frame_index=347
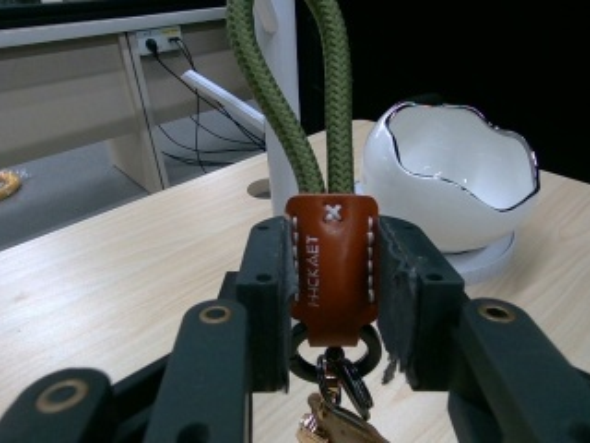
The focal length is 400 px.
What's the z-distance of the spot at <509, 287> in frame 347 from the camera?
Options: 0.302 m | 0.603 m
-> 0.302 m
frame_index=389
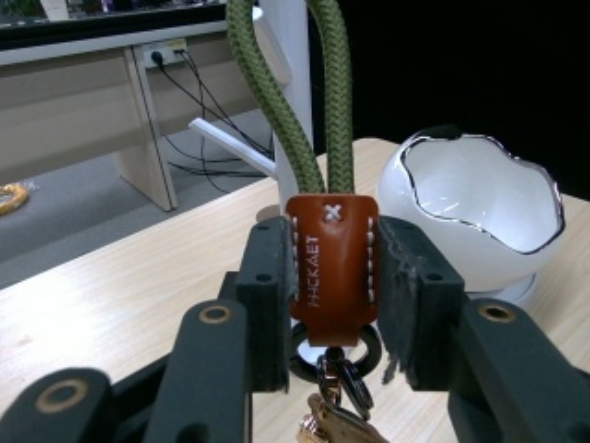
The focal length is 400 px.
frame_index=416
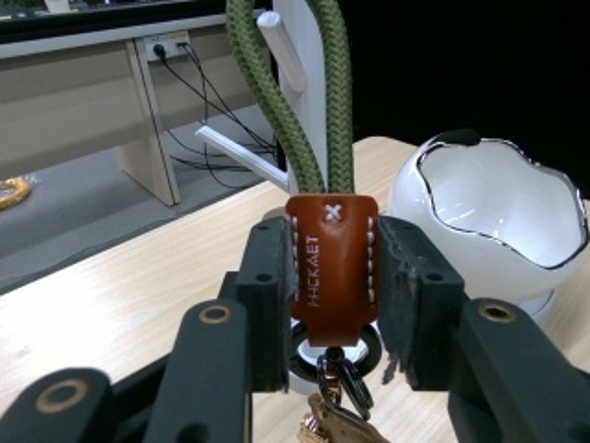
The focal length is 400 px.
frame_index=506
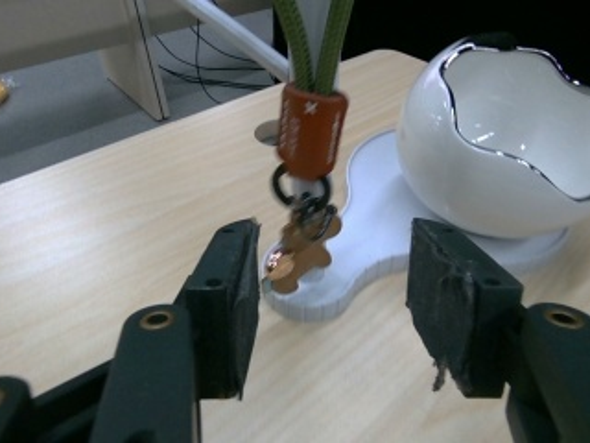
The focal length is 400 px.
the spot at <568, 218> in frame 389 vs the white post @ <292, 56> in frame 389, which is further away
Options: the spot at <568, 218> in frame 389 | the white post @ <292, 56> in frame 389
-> the spot at <568, 218> in frame 389
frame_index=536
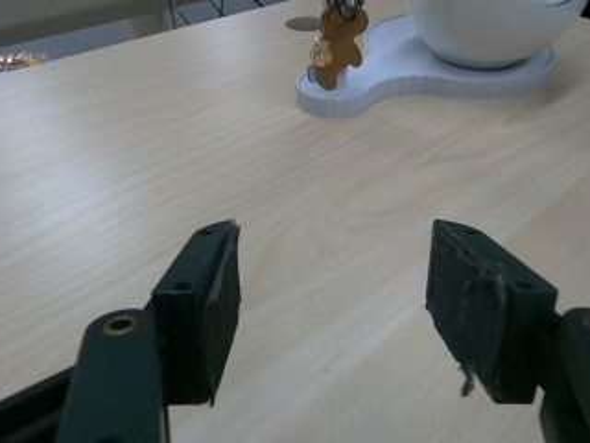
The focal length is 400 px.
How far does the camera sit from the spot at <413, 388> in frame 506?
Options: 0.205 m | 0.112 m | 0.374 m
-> 0.205 m
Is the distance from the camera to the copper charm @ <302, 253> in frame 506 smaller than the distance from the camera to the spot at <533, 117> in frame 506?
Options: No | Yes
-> Yes
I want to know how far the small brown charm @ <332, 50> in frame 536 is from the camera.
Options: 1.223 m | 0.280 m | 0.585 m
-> 0.280 m
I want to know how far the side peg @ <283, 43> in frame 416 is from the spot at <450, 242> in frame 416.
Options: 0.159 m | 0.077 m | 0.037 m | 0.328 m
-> 0.159 m
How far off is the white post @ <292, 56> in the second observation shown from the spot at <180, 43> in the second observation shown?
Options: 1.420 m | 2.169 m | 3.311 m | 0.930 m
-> 1.420 m
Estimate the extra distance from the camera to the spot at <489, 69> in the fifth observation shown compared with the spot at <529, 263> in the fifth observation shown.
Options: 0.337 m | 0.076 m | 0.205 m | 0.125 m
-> 0.125 m
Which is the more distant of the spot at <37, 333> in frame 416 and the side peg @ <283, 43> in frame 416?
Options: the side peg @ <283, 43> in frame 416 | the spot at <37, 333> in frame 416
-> the spot at <37, 333> in frame 416
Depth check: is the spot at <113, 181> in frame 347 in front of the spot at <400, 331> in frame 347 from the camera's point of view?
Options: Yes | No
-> No
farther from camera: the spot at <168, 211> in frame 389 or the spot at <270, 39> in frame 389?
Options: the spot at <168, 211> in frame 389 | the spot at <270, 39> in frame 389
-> the spot at <168, 211> in frame 389
